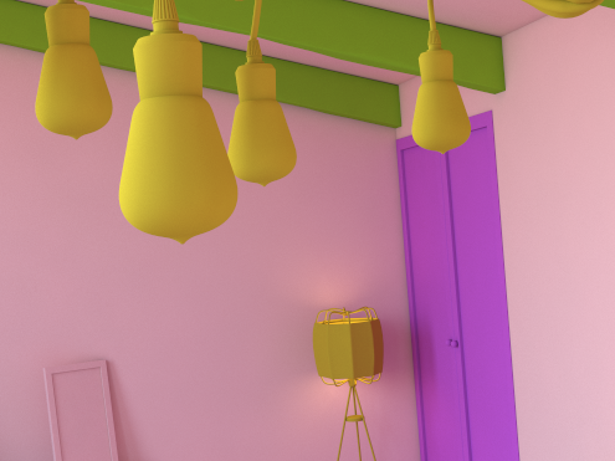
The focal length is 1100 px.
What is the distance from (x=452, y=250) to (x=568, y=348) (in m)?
1.50

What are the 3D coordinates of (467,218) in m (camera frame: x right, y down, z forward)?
(0.93, -0.07, 6.43)

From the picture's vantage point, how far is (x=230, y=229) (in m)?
7.29

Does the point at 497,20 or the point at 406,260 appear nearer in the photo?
the point at 497,20

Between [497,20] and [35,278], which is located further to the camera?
[35,278]

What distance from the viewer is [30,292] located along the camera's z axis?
699 cm

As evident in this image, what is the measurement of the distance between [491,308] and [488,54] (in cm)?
143

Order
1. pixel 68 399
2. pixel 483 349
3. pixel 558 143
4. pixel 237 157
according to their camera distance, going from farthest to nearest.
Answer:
pixel 68 399 → pixel 483 349 → pixel 558 143 → pixel 237 157

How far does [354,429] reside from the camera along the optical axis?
294 inches

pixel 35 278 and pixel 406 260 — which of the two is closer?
pixel 35 278

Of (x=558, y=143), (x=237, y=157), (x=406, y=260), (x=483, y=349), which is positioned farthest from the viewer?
(x=406, y=260)

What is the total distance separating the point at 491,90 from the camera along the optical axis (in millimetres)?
5781

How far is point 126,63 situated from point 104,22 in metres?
0.29

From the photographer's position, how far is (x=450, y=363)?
6.91 meters

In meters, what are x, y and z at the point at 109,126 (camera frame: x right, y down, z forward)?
(-1.28, -0.68, 7.12)

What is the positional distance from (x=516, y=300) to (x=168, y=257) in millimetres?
2439

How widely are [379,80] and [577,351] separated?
2802 millimetres

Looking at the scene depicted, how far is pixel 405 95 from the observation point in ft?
23.9

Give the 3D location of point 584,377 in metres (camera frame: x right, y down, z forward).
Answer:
(1.28, 0.68, 5.13)

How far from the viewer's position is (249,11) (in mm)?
5433

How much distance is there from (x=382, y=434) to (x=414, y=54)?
2.95 m

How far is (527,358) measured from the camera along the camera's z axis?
5730 mm

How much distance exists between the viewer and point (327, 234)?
24.4 feet
